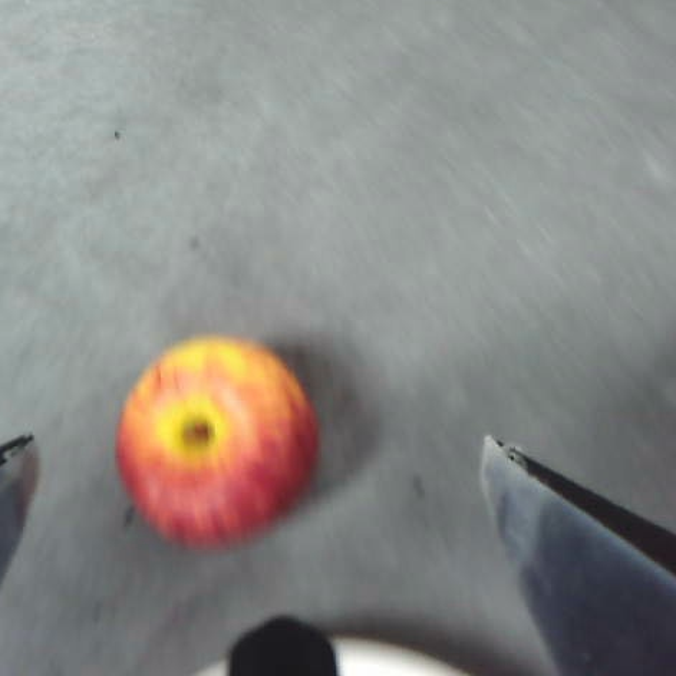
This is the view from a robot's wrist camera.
the apple ahead of fingertips along the tool axis (m): 0.070
the apple left or right of hand: left
